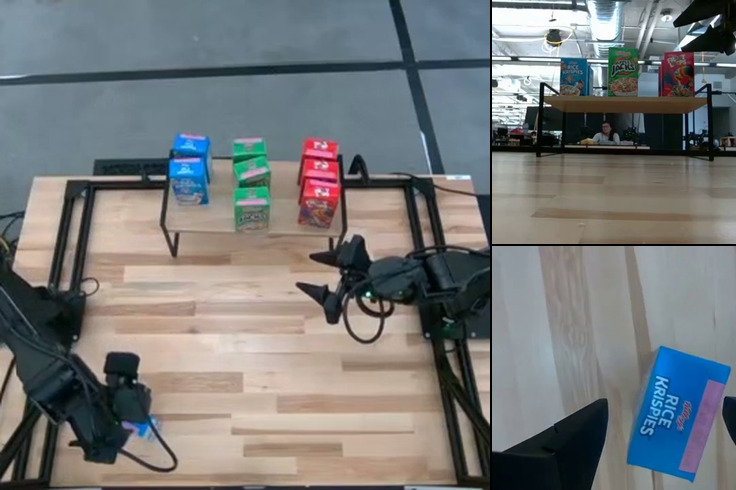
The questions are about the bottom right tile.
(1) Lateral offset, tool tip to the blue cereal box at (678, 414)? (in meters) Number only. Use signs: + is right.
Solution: 0.010
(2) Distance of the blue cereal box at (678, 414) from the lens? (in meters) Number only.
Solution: 0.130
